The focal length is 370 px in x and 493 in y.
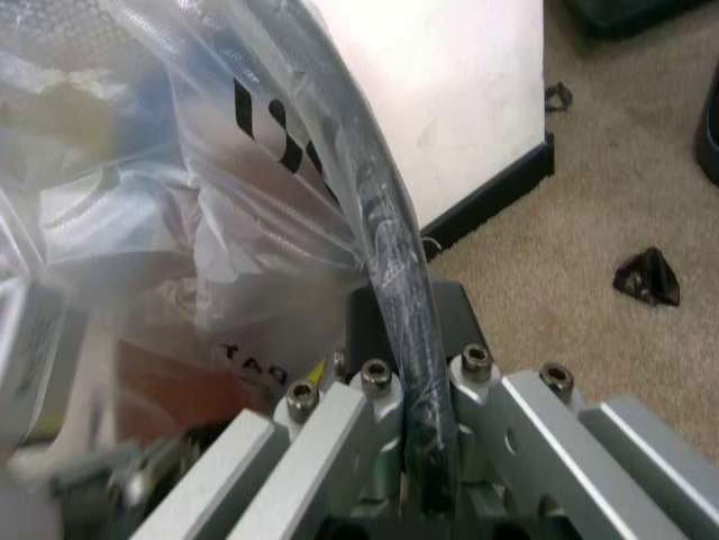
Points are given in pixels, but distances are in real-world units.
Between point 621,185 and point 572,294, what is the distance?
163mm

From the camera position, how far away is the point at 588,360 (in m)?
0.418

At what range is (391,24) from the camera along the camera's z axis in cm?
39.1

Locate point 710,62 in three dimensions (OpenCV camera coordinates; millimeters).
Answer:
(560, -252, 567)

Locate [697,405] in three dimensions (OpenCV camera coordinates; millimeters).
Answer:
(340, 96, 358)

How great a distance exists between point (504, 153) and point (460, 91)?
11.9 centimetres

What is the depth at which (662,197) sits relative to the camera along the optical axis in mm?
484

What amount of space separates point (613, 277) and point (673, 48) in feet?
1.293

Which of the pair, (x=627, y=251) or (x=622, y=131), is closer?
(x=627, y=251)

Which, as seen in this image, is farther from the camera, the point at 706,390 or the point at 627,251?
the point at 627,251

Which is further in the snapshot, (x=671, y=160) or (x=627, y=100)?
(x=627, y=100)

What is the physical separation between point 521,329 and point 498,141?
200mm

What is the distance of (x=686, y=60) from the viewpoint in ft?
1.930

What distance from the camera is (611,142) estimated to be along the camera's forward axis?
562mm

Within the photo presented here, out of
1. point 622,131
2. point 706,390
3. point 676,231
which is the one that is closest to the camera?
point 706,390

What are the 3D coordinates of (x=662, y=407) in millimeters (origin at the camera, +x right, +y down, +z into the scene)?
(314, 100, 368)

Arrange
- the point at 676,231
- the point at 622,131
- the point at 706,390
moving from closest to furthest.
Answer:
the point at 706,390 < the point at 676,231 < the point at 622,131

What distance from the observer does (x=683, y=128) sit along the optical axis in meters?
0.525

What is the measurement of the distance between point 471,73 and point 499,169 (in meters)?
0.134

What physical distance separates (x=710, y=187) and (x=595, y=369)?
254 mm

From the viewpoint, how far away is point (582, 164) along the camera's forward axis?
561 millimetres

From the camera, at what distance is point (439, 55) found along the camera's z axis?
1.395ft

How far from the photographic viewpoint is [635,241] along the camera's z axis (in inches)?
18.41
